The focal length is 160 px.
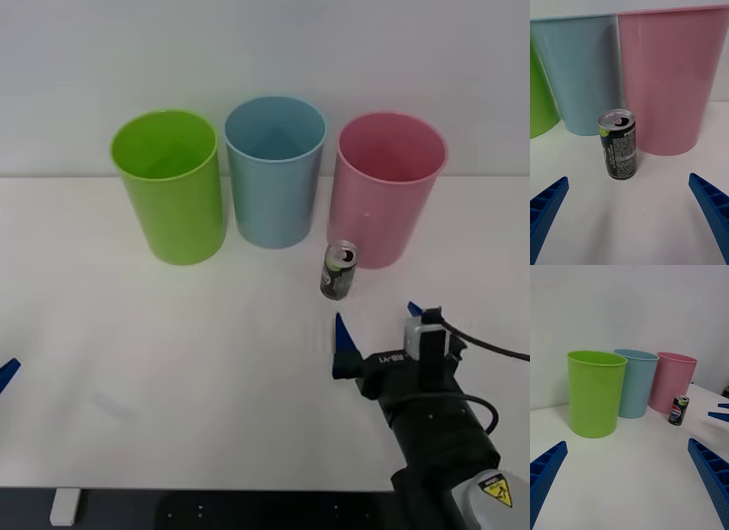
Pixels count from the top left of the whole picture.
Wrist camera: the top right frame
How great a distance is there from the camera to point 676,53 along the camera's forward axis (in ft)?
0.653

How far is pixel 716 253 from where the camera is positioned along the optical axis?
0.179 m

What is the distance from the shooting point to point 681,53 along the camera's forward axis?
7.87 inches

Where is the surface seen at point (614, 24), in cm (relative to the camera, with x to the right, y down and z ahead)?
(-2.3, -19.1, 28.1)

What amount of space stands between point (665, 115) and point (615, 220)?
0.551 ft

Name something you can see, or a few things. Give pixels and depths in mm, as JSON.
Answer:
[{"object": "pink bin", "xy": [670, 78], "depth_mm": 221}, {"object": "lime green bin", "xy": [540, 100], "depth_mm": 362}, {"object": "light blue bin", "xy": [582, 70], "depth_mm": 288}, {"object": "small dark aluminum can", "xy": [618, 145], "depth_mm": 220}]

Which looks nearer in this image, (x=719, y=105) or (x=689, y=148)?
(x=689, y=148)

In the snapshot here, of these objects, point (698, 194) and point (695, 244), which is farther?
point (695, 244)

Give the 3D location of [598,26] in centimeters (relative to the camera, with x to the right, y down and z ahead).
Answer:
(-4.7, -17.4, 26.1)

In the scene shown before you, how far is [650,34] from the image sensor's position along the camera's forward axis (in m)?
0.192

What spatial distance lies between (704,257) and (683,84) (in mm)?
209

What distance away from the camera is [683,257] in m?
0.177

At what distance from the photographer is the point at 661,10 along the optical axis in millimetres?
174

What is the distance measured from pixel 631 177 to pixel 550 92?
0.939 feet

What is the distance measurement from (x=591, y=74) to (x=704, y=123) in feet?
0.901

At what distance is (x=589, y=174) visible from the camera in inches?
11.05

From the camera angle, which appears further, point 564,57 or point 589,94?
point 589,94

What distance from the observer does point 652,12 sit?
0.177 m
